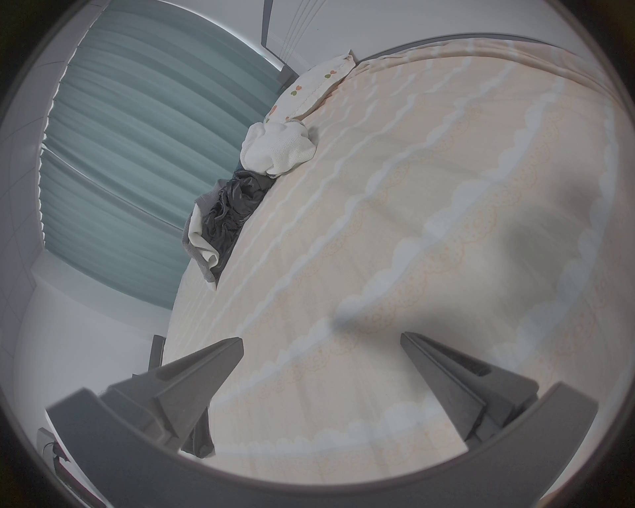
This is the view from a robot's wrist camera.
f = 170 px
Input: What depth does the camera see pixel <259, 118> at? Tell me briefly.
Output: Close to 113.6 cm.
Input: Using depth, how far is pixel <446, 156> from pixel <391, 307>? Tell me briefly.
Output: About 12.4 cm.
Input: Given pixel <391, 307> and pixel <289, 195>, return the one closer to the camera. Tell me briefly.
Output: It looks like pixel <391, 307> is nearer.
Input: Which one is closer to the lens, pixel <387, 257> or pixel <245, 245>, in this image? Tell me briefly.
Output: Pixel <387, 257> sits closer.
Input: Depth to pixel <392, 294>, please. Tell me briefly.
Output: 10.2 cm from the camera.
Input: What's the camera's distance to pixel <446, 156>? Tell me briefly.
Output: Approximately 10.4 cm.
